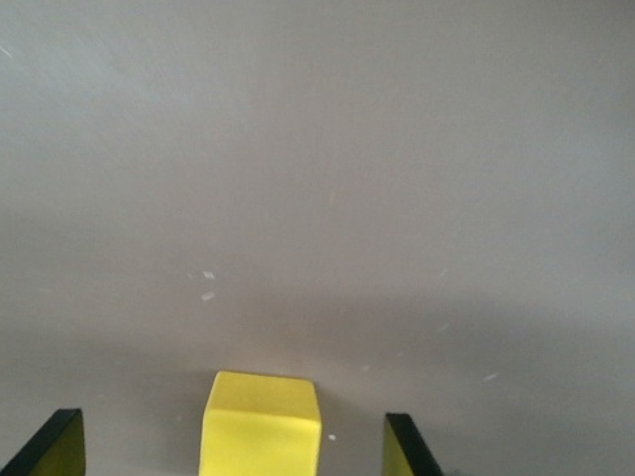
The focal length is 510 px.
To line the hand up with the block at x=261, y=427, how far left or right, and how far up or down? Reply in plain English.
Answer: The offset is 0.7 cm right and 2.1 cm down.
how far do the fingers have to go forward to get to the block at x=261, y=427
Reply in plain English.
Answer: Looks like 4.0 cm.
